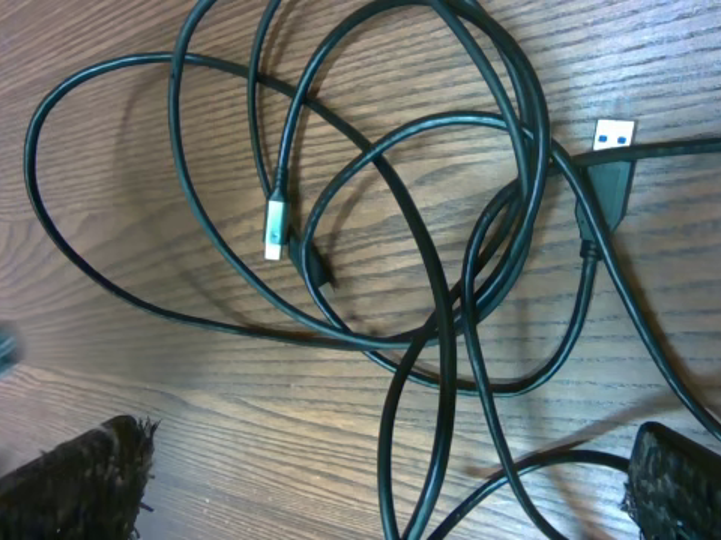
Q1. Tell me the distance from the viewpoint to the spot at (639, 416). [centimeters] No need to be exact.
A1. approx. 17 cm

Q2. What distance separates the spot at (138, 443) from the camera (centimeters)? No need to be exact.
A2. approx. 9 cm

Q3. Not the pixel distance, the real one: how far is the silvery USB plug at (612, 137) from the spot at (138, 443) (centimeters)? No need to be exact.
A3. approx. 16 cm

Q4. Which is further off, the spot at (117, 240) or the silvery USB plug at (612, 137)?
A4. the spot at (117, 240)

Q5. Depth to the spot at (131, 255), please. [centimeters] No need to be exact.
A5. approx. 32 cm

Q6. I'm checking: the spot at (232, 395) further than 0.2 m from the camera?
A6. yes

